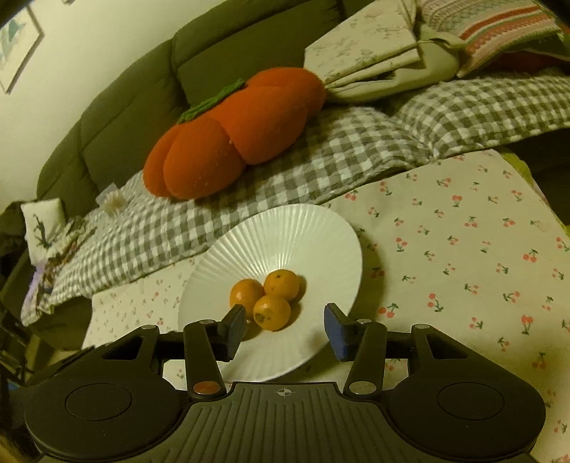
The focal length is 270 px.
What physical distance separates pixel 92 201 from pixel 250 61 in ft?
2.920

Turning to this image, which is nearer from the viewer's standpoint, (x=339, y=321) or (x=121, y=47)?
(x=339, y=321)

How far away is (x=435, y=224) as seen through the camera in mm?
249

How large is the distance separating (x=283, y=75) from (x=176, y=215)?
0.289 m

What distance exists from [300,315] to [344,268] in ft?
0.197

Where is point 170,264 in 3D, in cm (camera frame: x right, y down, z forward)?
(-19.6, 3.1, 42.0)

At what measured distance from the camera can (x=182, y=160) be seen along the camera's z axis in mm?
342

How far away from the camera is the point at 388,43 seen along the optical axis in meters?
0.339

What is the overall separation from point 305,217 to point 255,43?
0.661m

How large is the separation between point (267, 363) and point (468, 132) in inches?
14.43

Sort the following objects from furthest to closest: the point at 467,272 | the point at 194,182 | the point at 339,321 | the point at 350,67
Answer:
the point at 350,67 > the point at 194,182 > the point at 467,272 > the point at 339,321

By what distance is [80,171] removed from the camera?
2.929ft

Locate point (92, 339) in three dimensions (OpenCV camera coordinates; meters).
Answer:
(-0.388, 0.187, 0.404)

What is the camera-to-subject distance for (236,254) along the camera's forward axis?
32.7cm

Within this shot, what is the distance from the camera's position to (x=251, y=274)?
313mm

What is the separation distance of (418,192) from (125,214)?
0.597m

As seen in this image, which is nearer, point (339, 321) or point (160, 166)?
point (339, 321)

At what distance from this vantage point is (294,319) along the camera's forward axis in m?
0.243

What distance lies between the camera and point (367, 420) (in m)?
0.045

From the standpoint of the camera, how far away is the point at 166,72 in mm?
706

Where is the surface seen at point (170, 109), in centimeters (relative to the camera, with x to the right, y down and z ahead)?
(-39.3, -46.3, 75.3)

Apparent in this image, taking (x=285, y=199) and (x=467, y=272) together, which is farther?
(x=285, y=199)

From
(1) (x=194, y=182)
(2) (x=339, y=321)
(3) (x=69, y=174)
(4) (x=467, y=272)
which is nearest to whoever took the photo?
(2) (x=339, y=321)
